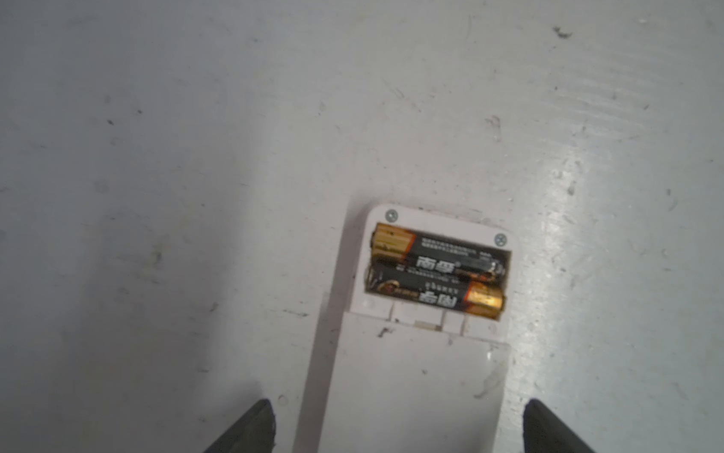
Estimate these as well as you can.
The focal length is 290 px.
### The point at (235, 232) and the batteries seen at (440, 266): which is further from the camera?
the point at (235, 232)

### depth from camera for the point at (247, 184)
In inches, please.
about 4.4 inches

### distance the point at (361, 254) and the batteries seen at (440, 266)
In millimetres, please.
about 25 millimetres

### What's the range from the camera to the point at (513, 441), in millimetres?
about 98 millimetres

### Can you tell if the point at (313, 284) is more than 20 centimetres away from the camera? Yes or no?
no

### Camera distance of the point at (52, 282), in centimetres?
about 11.4 centimetres

